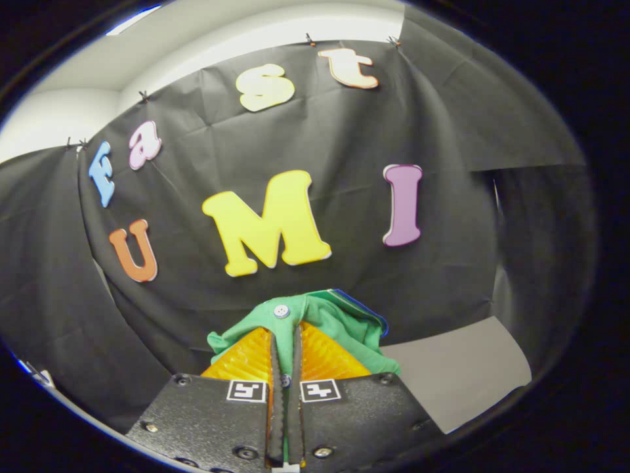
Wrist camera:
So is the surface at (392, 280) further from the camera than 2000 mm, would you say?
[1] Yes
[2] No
2
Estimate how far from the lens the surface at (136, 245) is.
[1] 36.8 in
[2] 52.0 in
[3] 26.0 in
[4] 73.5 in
3
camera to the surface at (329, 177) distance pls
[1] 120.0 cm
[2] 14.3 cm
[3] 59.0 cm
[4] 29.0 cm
3
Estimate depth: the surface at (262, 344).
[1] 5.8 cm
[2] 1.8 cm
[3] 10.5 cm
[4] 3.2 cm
3
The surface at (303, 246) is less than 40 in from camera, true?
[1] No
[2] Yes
2
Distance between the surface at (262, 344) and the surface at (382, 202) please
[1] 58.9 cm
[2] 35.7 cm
1
